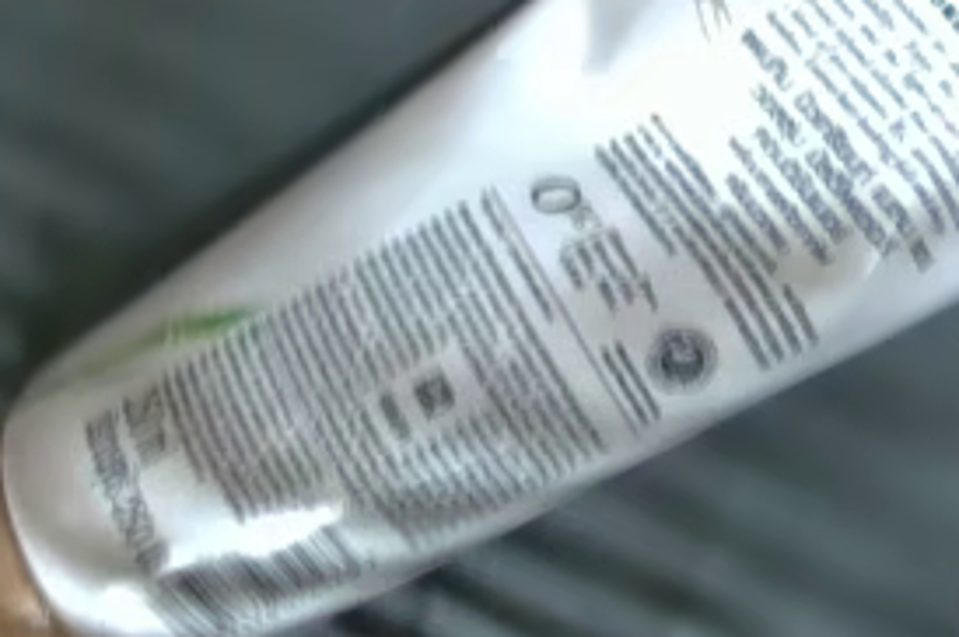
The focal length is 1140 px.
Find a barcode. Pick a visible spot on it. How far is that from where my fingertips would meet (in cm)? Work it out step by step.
Where the fingertips would meet: at (376, 590), depth ≈ 9.5 cm
Barcode: at (225, 593), depth ≈ 15.0 cm
Forward = object depth - fingertip depth = 15.0 - 9.5 = 5.5 cm
Right of the fingertips ≈ -2.1 cm
Down from the fingertips ≈ 2.0 cm
Total distance = √(forward² + right² + down²) = √(5.5² + (-2.1)² + 2.0²) = 6.2 cm
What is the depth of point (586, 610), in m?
0.178
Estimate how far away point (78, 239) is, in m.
0.189
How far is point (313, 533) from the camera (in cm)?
14.7
